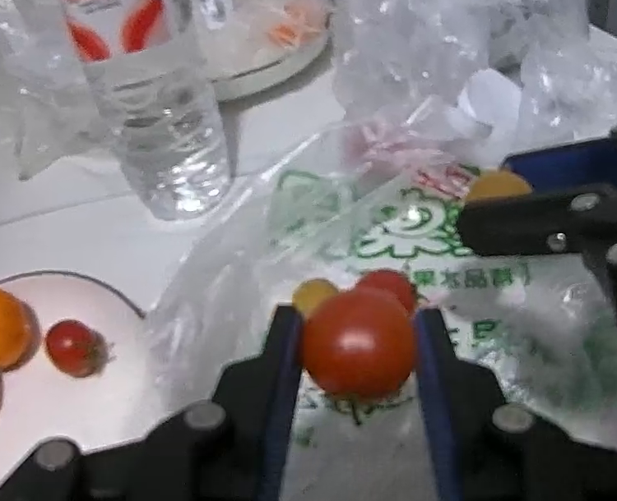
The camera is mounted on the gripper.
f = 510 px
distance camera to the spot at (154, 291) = 26.3 centimetres
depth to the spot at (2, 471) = 18.8 centimetres
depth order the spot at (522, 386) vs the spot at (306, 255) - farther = the spot at (306, 255)
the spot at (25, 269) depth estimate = 28.8 centimetres
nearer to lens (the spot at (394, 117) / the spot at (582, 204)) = the spot at (582, 204)
